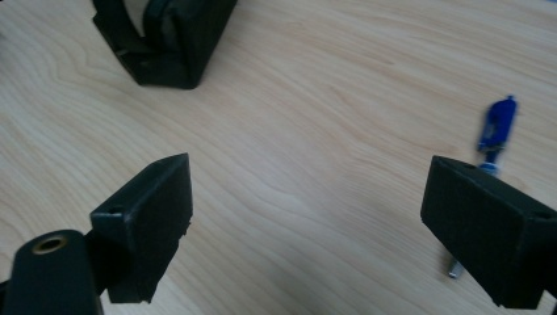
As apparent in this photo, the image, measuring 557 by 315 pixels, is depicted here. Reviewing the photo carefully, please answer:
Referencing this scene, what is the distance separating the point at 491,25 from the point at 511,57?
49 millimetres

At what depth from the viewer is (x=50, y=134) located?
8.14 inches

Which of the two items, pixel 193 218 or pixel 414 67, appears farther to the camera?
pixel 414 67

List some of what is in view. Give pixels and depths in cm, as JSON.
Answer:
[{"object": "blue pen", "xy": [495, 129], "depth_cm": 18.6}]

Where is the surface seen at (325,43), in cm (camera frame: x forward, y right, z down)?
(26.1, 4.3, -10.4)

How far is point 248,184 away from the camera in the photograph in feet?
0.580

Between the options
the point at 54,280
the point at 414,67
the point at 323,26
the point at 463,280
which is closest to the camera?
the point at 54,280

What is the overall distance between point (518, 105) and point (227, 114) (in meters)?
0.215

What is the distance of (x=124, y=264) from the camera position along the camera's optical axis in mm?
63

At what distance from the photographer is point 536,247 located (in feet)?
0.203

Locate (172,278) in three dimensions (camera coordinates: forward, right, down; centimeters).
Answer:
(14.6, -5.4, 6.2)

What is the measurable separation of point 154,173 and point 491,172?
18.2 centimetres

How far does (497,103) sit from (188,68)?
8.81 inches

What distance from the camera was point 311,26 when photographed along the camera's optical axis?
27.9cm

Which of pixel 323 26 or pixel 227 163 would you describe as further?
pixel 323 26

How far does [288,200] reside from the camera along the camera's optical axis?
0.170m

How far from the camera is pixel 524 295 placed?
0.215 feet

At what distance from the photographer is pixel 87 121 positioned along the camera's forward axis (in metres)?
0.214
